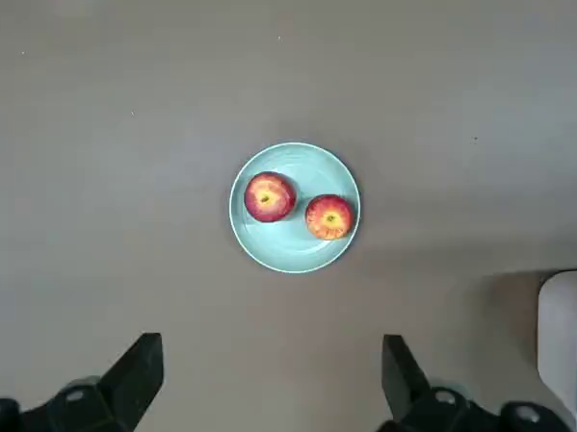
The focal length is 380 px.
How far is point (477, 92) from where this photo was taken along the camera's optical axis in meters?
0.56

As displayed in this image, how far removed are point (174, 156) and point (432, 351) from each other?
20.55 inches

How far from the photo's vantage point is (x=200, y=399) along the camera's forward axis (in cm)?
63.6

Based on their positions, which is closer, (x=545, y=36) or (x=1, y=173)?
(x=545, y=36)

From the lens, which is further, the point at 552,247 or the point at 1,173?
the point at 1,173

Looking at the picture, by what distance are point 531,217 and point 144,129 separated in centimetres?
62.5

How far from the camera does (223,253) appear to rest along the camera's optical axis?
61.0cm

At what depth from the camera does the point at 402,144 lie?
22.60 inches

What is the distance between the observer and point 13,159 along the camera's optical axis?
619 millimetres

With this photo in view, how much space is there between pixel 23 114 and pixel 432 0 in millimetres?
667

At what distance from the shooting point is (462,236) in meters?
0.58

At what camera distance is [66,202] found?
620mm

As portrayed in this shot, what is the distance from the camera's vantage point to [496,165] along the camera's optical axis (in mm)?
567

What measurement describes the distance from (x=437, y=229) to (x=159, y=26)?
1.767 ft

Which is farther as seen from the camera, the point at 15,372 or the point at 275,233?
the point at 15,372

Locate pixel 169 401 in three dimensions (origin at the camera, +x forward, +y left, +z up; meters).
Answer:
(0.640, 0.206, -0.320)

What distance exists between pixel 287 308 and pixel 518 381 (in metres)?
0.40

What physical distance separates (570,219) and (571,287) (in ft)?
0.40

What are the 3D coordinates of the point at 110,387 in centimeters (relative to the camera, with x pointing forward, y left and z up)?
(10.7, 5.1, -4.9)

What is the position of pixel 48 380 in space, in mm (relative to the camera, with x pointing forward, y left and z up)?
(652, 419, -288)

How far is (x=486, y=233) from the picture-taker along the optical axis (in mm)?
577
